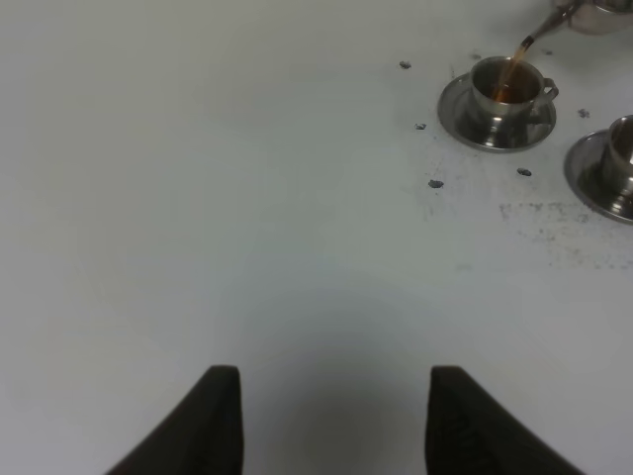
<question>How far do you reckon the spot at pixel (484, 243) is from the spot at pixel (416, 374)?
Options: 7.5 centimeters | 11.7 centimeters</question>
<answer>11.7 centimeters</answer>
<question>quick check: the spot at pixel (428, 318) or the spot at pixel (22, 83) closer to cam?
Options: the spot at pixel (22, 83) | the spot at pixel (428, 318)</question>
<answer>the spot at pixel (428, 318)</answer>
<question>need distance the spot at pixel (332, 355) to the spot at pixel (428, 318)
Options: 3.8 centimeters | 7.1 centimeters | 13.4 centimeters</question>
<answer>7.1 centimeters</answer>
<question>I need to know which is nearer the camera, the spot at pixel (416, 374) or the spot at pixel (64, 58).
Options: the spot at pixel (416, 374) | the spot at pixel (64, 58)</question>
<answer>the spot at pixel (416, 374)</answer>
